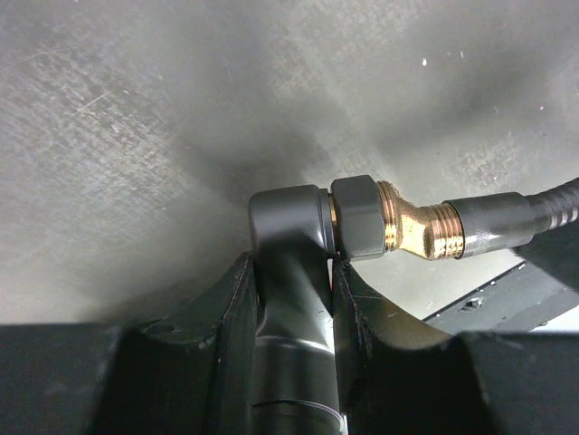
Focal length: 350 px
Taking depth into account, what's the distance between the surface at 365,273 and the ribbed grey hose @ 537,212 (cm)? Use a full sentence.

The segment joining the surface at 365,273 and the ribbed grey hose @ 537,212 has a length of 10.5 cm.

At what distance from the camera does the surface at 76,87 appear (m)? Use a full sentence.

From the viewpoint of this photo, the surface at 76,87 is 0.111 m away.

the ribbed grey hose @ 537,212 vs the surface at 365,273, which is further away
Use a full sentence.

Measured from the camera, the farther of the ribbed grey hose @ 537,212 and the surface at 365,273 is the surface at 365,273.

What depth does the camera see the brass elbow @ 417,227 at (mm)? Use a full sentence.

Seen from the camera, the brass elbow @ 417,227 lies at a depth of 119 mm.

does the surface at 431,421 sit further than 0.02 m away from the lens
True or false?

true

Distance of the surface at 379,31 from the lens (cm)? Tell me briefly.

The surface at 379,31 sits 12.3 cm from the camera.

